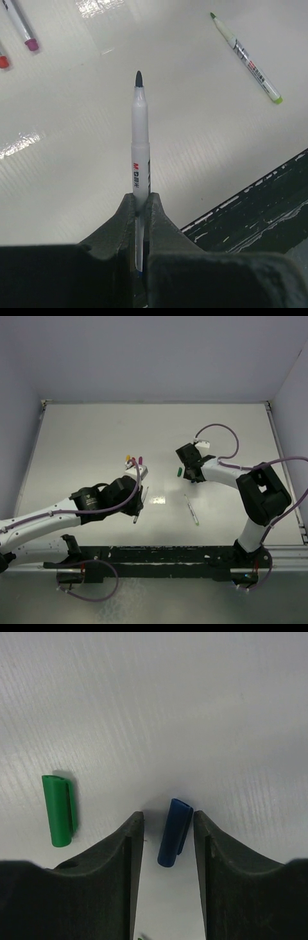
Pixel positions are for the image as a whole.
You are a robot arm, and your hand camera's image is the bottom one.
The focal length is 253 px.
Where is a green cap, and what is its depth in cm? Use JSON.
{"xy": [59, 810], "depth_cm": 13.8}
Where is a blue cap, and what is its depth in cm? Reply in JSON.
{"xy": [174, 832], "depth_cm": 14.7}
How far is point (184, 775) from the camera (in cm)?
14.6
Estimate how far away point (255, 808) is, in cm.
15.3
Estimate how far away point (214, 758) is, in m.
0.144
